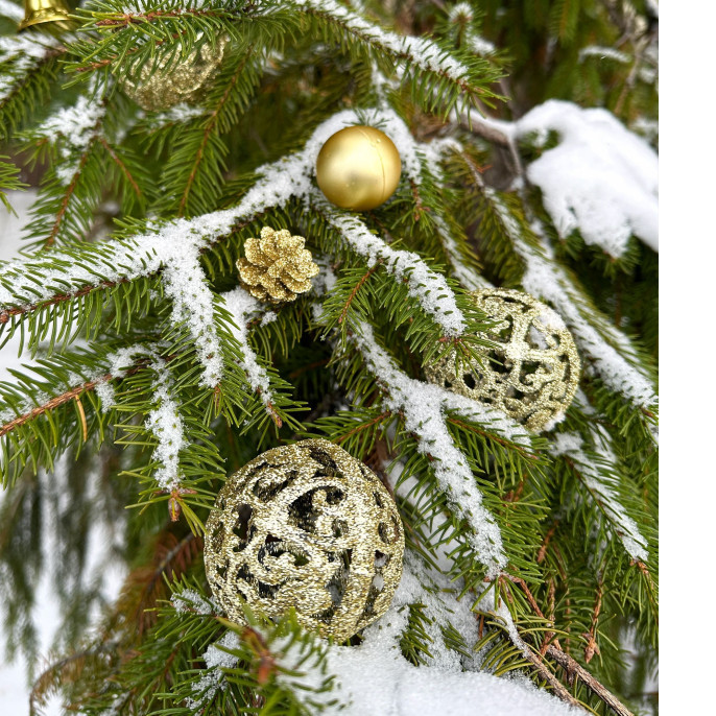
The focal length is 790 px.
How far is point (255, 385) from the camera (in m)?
0.327
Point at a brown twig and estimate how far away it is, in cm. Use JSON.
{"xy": [31, 415], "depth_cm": 32.2}
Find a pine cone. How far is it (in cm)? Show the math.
Location: (276, 266)
Edges: (237, 259), (316, 273)
Size in the image = sqrt((316 - 237)^2 + (273 - 259)^2) = 80 px
Physical size ≈ 3.6 cm
Distance = focal length * physical size / size in the image = 790 * 3.6 / 80 = 35.5 cm
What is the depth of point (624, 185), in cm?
48.6
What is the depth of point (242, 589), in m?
0.313
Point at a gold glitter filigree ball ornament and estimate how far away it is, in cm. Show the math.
Location: (306, 540)
Edges: (212, 512), (400, 569)
Size in the image = sqrt((400 - 212)^2 + (569 - 512)^2) = 196 px
Physical size ≈ 7.8 cm
Distance = focal length * physical size / size in the image = 790 * 7.8 / 196 = 31.4 cm
